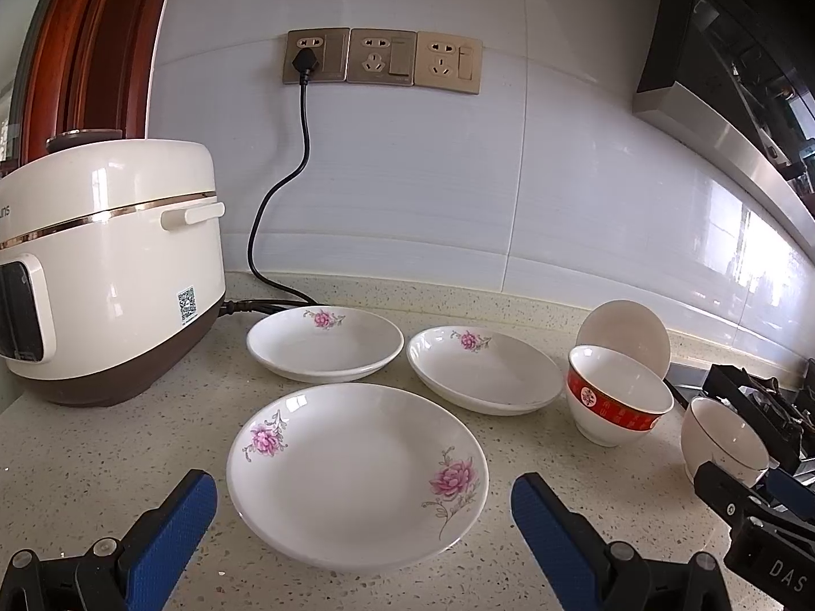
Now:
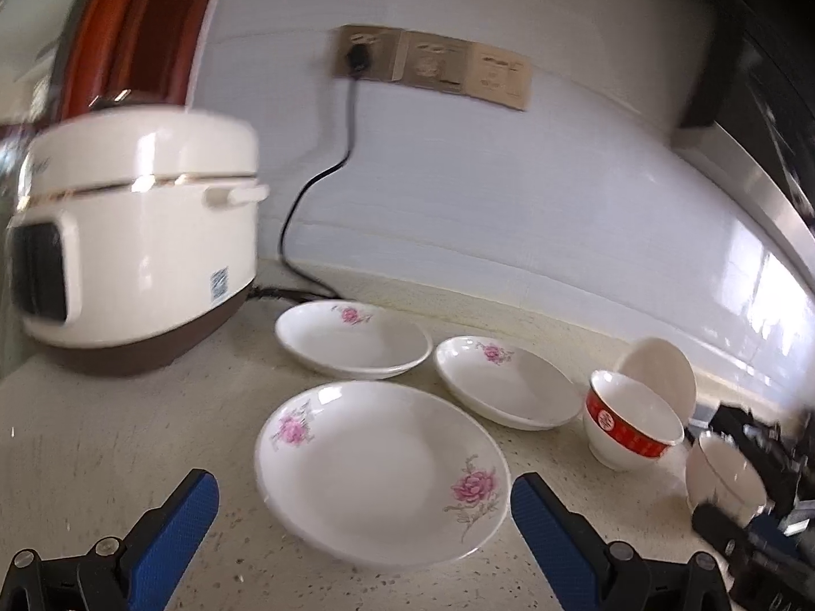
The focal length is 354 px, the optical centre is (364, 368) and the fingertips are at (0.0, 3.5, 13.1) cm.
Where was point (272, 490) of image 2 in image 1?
[246, 503]
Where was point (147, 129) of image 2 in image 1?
[100, 163]
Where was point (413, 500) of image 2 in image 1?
[390, 498]
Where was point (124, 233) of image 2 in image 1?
[89, 266]
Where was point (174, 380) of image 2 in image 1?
[153, 403]
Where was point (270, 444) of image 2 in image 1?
[243, 457]
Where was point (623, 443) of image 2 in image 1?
[608, 419]
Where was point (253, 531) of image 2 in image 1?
[232, 543]
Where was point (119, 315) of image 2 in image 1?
[93, 345]
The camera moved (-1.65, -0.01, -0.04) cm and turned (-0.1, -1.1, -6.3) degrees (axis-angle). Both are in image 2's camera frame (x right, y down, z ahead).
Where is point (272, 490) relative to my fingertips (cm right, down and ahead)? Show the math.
In image 1: (246, 503)
Lens distortion: too large to triangulate
Depth ≈ 16.1 cm
Right of the camera ≈ -4.5 cm
Down from the camera ≈ 6.0 cm
From the fingertips = (right, down, depth) − fingertips = (-4.5, 6.0, 16.1) − (0.0, 3.5, 13.1) = (-4.5, 2.5, 3.0) cm
Between the fingers? no
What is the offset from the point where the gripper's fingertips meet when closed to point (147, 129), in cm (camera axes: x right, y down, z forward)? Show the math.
In image 1: (100, 163)
Lens distortion: too large to triangulate
Depth ≈ 16.3 cm
Right of the camera ≈ -14.5 cm
Down from the camera ≈ -16.1 cm
From the fingertips = (right, down, depth) − fingertips = (-14.5, -16.1, 16.3) − (0.0, 3.5, 13.1) = (-14.5, -19.6, 3.2) cm
Between the fingers? no
